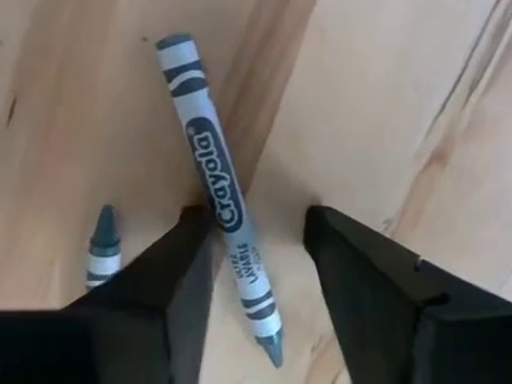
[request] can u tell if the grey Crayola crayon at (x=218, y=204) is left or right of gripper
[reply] Easy: left.
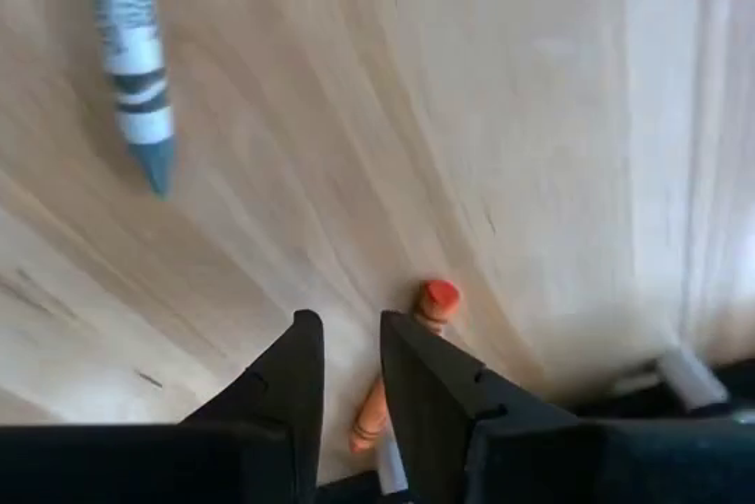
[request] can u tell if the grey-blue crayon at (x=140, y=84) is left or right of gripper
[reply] Easy: left.
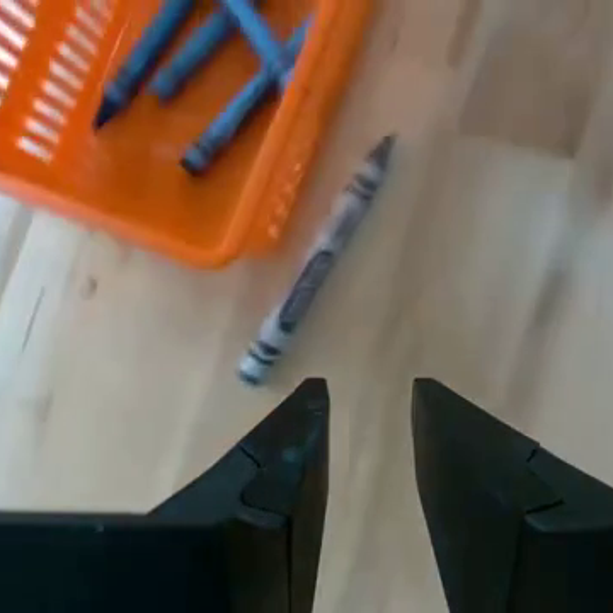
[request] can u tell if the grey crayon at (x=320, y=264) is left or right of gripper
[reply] Easy: left.
